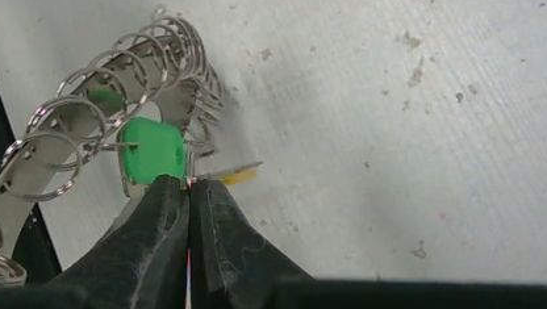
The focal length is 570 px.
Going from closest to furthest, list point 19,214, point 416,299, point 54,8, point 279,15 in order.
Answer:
1. point 416,299
2. point 19,214
3. point 279,15
4. point 54,8

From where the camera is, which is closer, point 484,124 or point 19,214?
point 19,214

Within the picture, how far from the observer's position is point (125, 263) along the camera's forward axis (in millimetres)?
87

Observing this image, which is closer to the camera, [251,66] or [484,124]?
[484,124]

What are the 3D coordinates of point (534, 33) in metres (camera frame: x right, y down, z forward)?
(0.112, -0.053, 0.259)

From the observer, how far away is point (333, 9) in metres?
0.276

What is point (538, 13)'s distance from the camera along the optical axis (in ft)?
0.847

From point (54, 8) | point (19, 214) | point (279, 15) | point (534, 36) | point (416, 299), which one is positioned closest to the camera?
point (416, 299)

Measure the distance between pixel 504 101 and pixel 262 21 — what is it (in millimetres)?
116

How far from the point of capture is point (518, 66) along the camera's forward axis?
260 mm

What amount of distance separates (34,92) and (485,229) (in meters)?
0.242

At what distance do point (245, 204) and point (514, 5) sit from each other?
0.151 m

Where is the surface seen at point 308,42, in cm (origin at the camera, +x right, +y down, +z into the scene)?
(1.6, -5.4, 27.8)

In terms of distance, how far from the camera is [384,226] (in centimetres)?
27.3

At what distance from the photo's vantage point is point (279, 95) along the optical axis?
282 millimetres

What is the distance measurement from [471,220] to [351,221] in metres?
0.051

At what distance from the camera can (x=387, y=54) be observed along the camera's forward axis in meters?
0.271

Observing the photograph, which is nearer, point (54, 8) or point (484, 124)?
point (484, 124)

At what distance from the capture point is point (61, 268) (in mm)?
313

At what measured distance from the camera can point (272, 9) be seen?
282 mm

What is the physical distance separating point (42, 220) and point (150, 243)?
0.799ft

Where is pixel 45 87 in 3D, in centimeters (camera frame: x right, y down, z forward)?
(-12.9, -3.8, 30.9)

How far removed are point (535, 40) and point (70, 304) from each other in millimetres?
261
